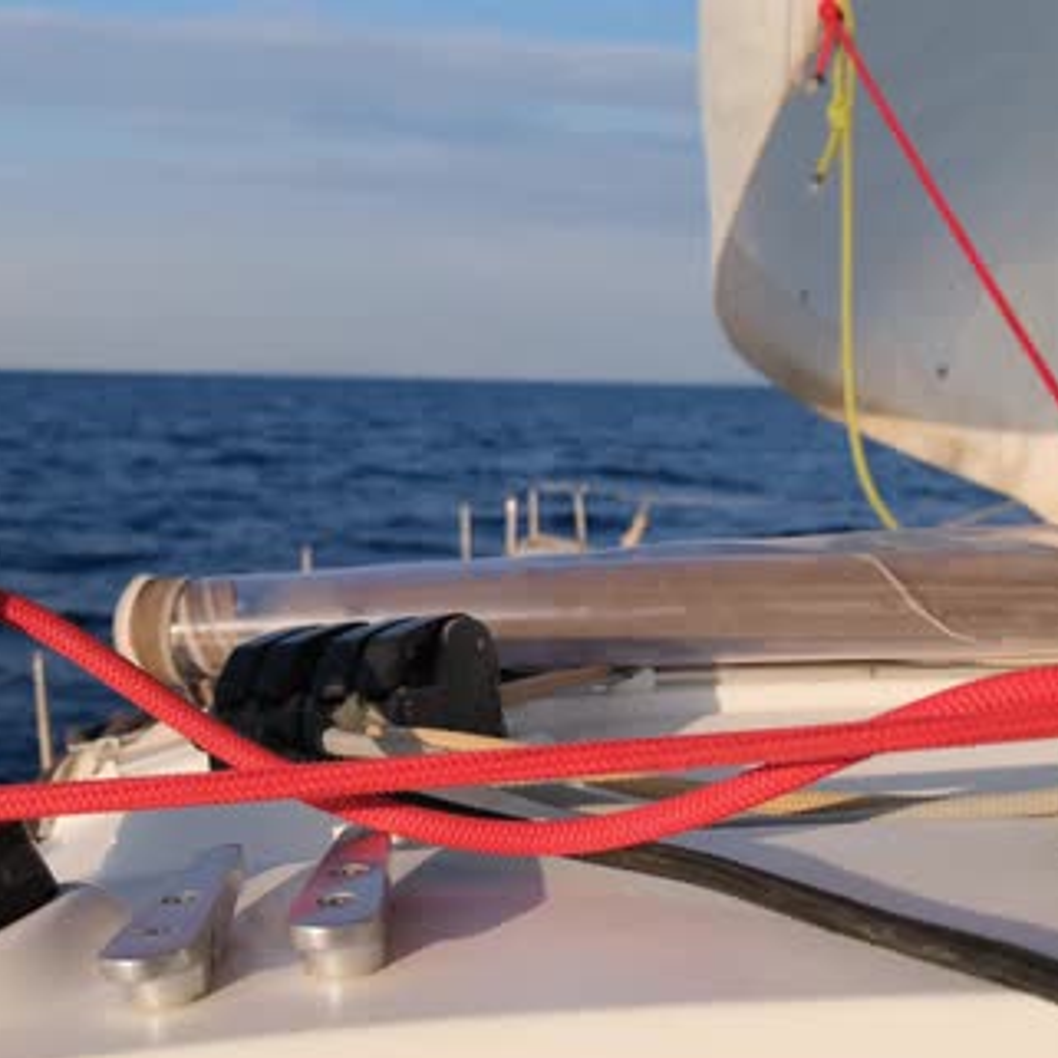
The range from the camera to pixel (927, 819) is 100 cm.
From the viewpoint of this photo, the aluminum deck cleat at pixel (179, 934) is 87 cm away.
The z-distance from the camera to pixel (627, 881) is 95 cm.
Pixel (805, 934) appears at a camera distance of 88 cm.
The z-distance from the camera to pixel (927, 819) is 100 cm.
